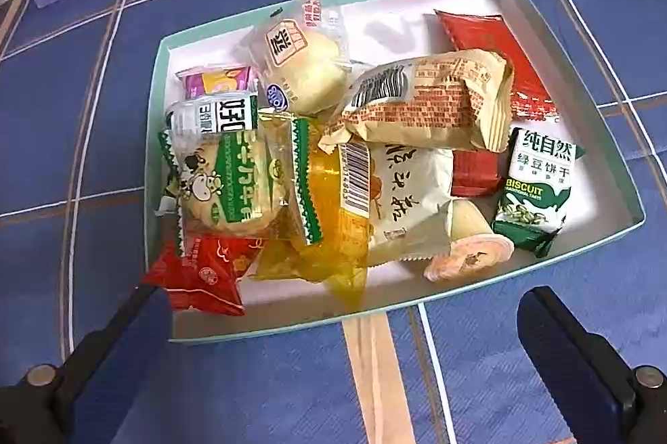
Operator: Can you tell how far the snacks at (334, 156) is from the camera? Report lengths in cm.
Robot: Approximately 21 centimeters.
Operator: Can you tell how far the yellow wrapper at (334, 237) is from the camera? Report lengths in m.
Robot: That's 0.20 meters.
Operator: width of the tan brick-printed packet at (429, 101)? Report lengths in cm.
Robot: 4 centimeters wide.
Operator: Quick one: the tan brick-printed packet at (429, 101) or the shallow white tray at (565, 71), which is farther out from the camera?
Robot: That's the shallow white tray.
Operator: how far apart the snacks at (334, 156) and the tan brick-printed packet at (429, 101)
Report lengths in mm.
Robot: I'd say 59 millimeters.
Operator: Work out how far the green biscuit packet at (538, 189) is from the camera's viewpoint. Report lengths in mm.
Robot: Roughly 217 millimeters.
